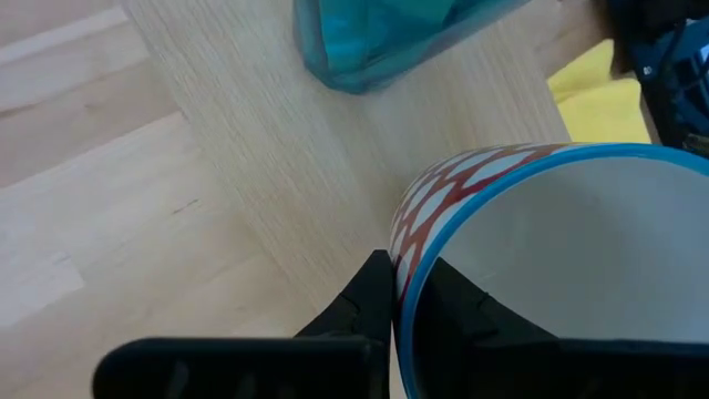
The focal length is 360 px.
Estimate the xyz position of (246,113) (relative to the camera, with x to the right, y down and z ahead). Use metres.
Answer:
(-0.057, -0.046, 0.185)

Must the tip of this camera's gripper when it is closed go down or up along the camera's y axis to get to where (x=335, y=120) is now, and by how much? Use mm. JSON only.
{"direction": "up", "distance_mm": 65}

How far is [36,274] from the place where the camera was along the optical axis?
28.1 cm

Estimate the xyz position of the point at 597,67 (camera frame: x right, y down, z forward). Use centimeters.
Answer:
(25.7, -14.6, 38.1)

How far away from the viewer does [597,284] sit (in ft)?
0.417

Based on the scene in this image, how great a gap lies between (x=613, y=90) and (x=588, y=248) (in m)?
0.309

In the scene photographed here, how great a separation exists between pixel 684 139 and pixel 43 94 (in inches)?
24.71

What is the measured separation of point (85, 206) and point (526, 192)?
325mm

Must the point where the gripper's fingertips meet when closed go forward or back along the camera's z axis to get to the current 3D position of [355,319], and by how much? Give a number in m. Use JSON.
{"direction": "back", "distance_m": 0.047}

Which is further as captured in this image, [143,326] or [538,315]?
[143,326]

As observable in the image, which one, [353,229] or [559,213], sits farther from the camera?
[353,229]

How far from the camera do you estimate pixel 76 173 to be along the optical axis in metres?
0.288

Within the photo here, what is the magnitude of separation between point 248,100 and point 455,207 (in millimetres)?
142

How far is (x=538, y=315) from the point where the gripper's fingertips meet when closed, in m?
0.069

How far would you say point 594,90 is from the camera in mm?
353

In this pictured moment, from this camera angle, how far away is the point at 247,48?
0.185 m

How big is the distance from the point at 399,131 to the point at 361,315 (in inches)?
6.15

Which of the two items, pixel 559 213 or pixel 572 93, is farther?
pixel 572 93

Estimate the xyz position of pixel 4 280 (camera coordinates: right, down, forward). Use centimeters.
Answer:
(-27.3, 6.0, 27.5)

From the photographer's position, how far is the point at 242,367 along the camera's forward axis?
35mm

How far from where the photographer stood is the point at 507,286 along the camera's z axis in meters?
0.145

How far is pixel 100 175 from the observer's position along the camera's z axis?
293 mm

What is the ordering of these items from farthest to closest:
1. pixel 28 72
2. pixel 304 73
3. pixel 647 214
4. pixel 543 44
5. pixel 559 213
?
pixel 543 44 > pixel 28 72 > pixel 304 73 > pixel 559 213 > pixel 647 214

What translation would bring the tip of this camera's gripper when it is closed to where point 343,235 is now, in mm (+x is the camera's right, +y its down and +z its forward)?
(-18, -1, 90)

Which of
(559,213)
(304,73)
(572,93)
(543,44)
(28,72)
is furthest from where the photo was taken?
(543,44)

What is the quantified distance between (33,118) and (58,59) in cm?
5.1

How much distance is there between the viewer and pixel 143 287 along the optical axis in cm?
30.2
